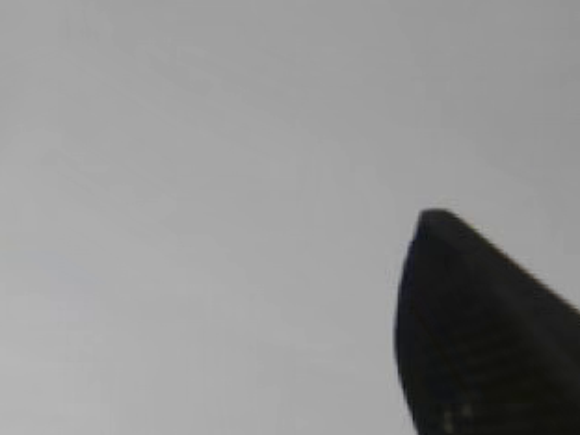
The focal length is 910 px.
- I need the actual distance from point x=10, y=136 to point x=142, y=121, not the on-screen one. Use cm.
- 5.8 cm.
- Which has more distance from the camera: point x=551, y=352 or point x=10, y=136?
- Point x=10, y=136.
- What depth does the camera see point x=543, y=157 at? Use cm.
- 40.2 cm.
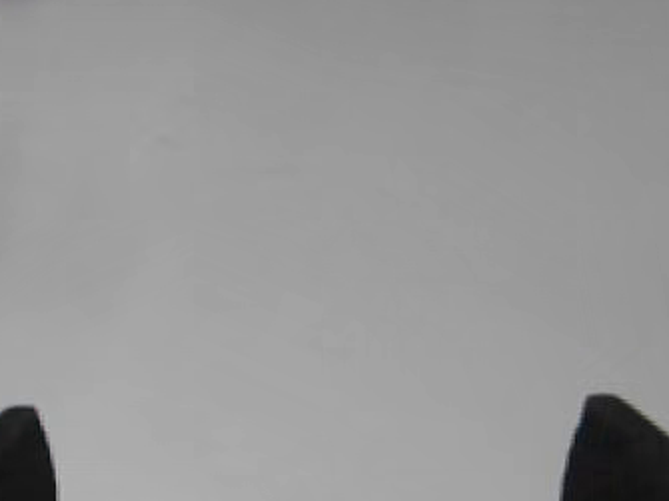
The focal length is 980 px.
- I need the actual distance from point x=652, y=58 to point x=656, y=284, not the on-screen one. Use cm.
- 15.0 cm.
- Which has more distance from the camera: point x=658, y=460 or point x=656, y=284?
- Point x=656, y=284.
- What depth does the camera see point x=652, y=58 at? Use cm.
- 50.5 cm.
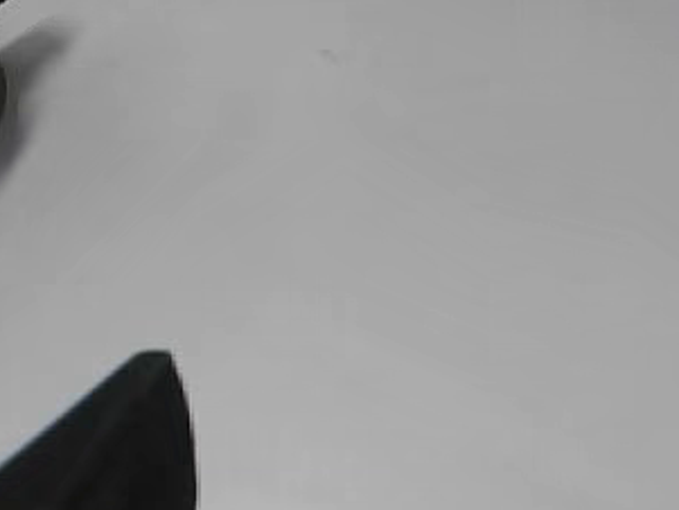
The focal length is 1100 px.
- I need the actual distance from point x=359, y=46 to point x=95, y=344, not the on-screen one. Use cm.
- 16.3 cm.
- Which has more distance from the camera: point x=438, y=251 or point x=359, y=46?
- Point x=359, y=46.
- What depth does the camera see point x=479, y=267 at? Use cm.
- 38.6 cm.
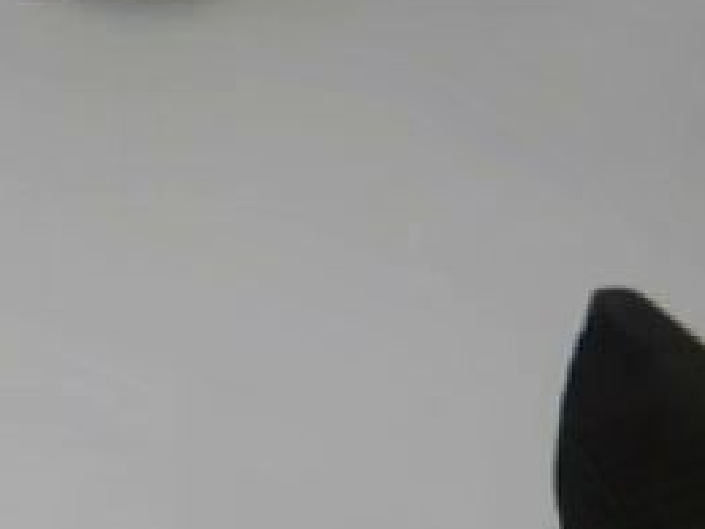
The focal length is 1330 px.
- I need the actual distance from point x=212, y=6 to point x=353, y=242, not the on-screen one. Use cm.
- 10.0 cm.
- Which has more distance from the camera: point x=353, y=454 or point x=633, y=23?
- Point x=633, y=23.
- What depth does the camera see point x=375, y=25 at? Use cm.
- 42.8 cm.
